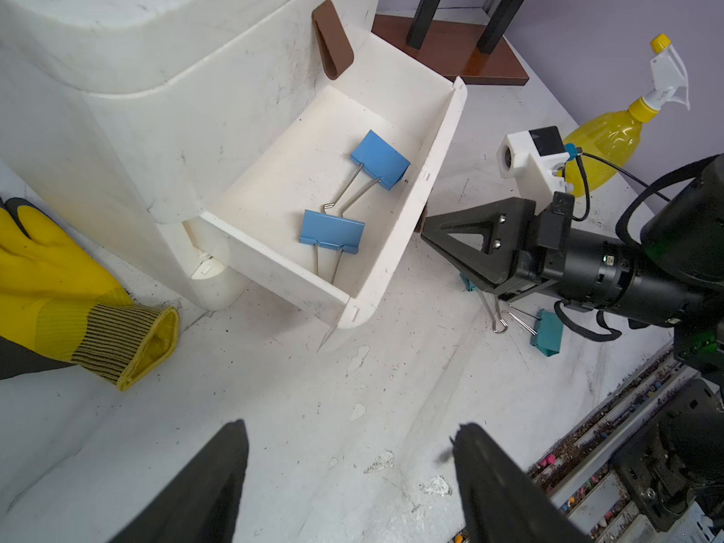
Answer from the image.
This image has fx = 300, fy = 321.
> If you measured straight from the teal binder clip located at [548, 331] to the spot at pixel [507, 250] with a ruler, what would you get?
7.4 inches
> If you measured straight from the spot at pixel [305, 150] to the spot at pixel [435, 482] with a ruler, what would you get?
12.6 inches
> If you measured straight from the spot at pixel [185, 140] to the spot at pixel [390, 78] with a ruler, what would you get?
9.4 inches
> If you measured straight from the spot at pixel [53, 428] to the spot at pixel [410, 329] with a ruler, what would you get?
12.8 inches
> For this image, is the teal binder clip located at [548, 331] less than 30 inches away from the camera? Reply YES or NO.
YES
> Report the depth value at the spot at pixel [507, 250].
9.8 inches
